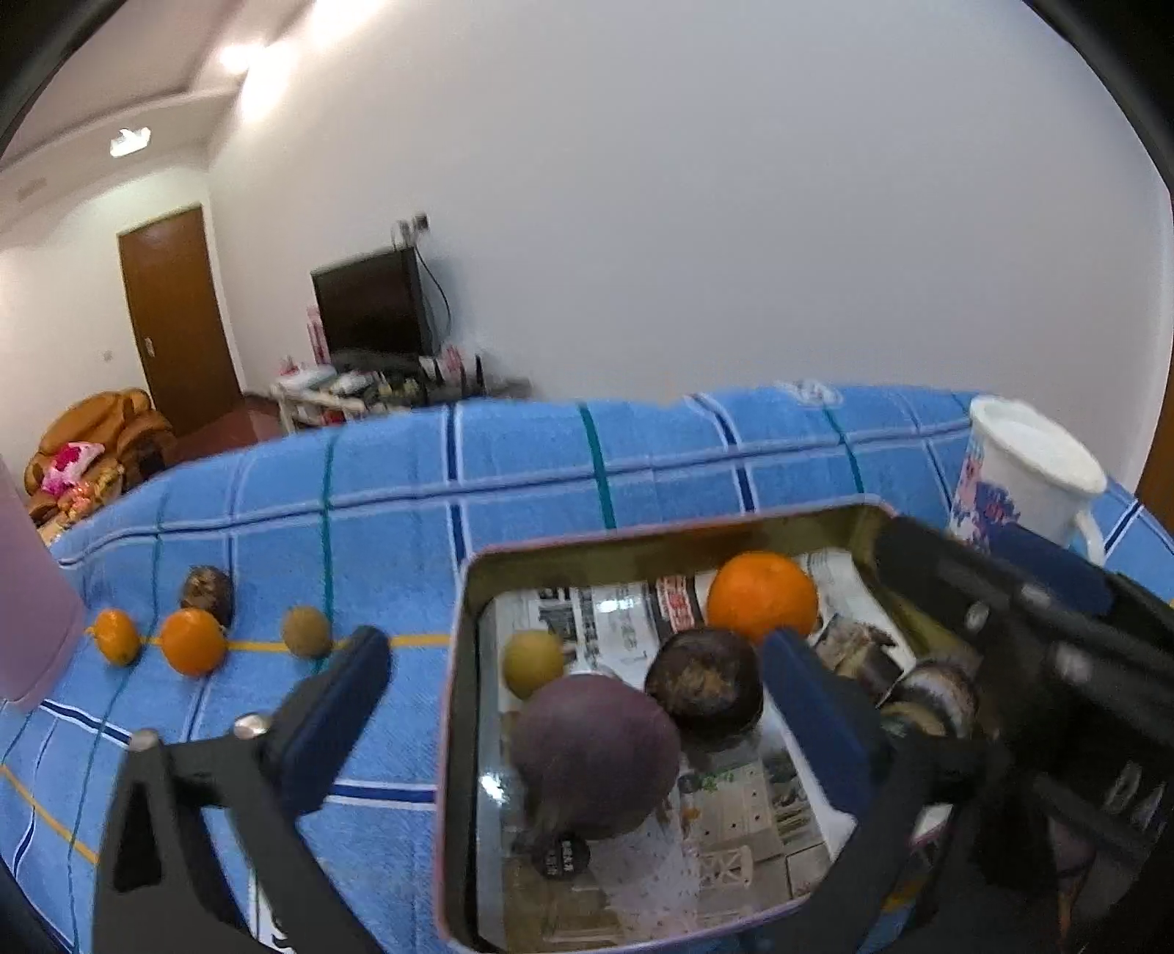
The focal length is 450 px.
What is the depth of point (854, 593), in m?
0.196
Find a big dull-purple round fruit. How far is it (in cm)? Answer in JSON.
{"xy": [594, 756], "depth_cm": 9.9}
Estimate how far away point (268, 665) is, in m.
0.183
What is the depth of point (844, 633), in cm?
13.7
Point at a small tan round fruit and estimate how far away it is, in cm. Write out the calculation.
Location: (533, 663)
Endpoints: (502, 678), (560, 639)
Size in pixels = √((560 - 502)² + (678 - 639)²) = 70 px
Physical size ≈ 2.8 cm
Depth = focal length · physical size / size in pixels = 450 · 2.8 / 70 = 18.0 cm
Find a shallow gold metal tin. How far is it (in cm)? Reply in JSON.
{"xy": [660, 539], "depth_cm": 19.3}
